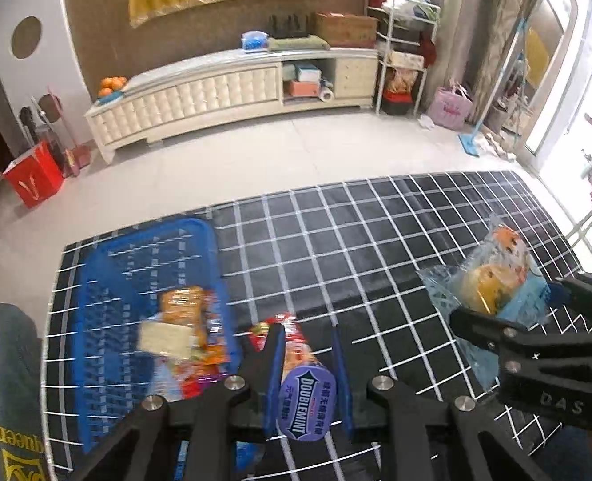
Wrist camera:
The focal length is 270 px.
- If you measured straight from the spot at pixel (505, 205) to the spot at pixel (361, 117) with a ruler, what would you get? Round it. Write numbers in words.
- One hundred twenty-two centimetres
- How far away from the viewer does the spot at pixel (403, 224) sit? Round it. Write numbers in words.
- Forty-four centimetres
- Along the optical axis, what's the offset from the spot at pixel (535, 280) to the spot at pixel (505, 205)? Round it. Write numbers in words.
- Thirty-five centimetres
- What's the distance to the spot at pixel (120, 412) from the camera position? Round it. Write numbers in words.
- Twenty-one centimetres
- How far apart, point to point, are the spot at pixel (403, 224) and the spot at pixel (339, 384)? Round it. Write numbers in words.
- Forty centimetres
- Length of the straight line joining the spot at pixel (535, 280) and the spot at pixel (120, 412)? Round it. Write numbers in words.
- Thirty-nine centimetres
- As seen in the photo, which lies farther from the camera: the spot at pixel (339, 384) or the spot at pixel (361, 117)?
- The spot at pixel (361, 117)
